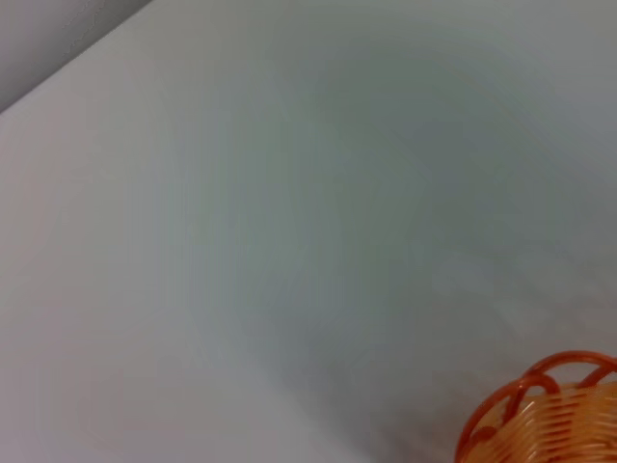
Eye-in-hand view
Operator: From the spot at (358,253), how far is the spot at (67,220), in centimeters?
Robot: 12.4 centimeters.
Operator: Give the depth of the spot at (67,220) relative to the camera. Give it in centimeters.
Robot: 25.1 centimeters.
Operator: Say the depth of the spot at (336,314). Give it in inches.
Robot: 9.1 inches.
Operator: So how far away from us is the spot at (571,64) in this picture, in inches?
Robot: 10.8 inches.
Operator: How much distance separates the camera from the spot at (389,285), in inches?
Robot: 9.3 inches.
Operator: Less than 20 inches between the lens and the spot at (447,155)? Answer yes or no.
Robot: Yes.
